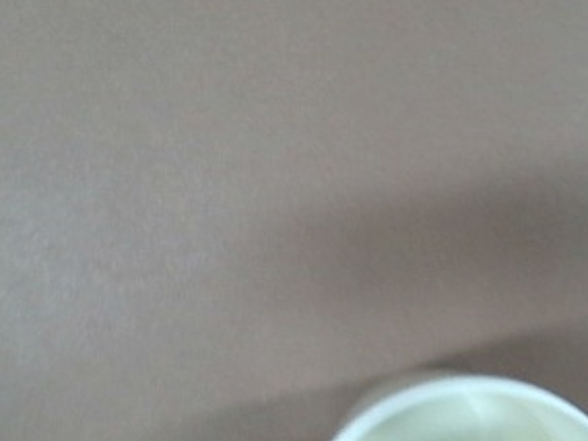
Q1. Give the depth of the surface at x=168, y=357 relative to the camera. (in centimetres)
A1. About 23.7 centimetres.

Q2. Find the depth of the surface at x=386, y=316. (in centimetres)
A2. About 23.5 centimetres.

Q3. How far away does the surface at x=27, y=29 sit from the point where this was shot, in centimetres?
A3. About 24.2 centimetres.

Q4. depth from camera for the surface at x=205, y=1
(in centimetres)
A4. About 24.0 centimetres.

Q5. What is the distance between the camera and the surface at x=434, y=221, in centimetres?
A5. About 23.5 centimetres.

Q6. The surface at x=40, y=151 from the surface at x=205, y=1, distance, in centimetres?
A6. About 6.3 centimetres.

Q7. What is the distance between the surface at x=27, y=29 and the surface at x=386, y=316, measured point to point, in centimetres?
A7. About 12.9 centimetres.

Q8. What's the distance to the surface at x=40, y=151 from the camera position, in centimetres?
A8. About 24.1 centimetres.

